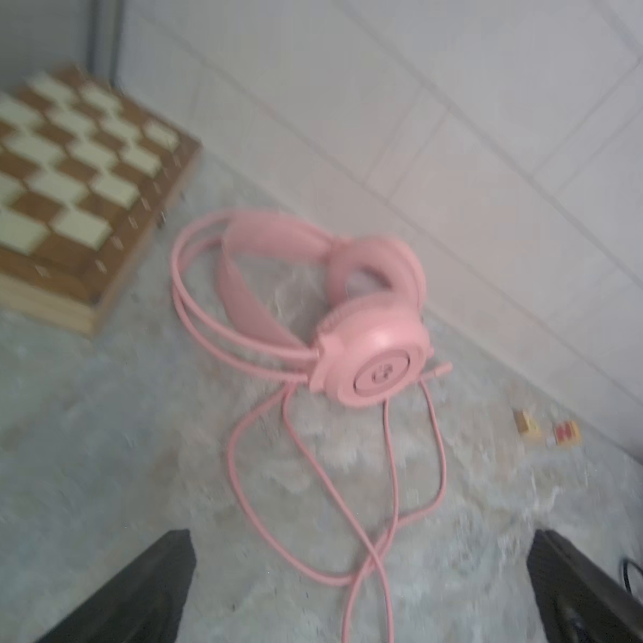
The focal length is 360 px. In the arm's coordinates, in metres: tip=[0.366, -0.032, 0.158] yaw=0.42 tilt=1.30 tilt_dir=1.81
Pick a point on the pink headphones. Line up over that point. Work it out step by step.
Pink headphones: at (362, 360)
Where the gripper would land: (194, 636)
Offset right in the image ≈ 0.056 m
Offset up in the image ≈ 0.150 m
Image right, in the arm's axes = (cos(yaw), sin(yaw)) = (cos(0.42), sin(0.42)) = (0.913, 0.408)
Image up, in the arm's axes = (-sin(yaw), cos(yaw)) = (-0.408, 0.913)
Move = offset right * image right + offset up * image up = 0.056 * (0.913, 0.408) + 0.150 * (-0.408, 0.913) = (-0.010, 0.160) m
Target = tip + move = (0.366, -0.032) + (-0.010, 0.160) = (0.356, 0.128) m
Distance to move = sqrt((-0.010)^2 + 0.160^2) = 0.160 m
Lined up before the move (within 0.02 m)? 0.160 >= 0.02, so no
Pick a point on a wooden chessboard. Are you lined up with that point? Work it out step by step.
Wooden chessboard: at (15, 208)
Where the gripper would land: (194, 636)
Offset right in the image ≈ -0.179 m
Offset up in the image ≈ 0.190 m
Image right, in the arm's axes = (cos(yaw), sin(yaw)) = (cos(0.42), sin(0.42)) = (0.913, 0.408)
Image up, in the arm's axes = (-sin(yaw), cos(yaw)) = (-0.408, 0.913)
Move = offset right * image right + offset up * image up = -0.179 * (0.913, 0.408) + 0.190 * (-0.408, 0.913) = (-0.241, 0.100) m
Target = tip + move = (0.366, -0.032) + (-0.241, 0.100) = (0.125, 0.068) m
Distance to move = sqrt((-0.241)^2 + 0.100^2) = 0.261 m
Lined up (within 0.02 m)? 0.261 >= 0.02, so no
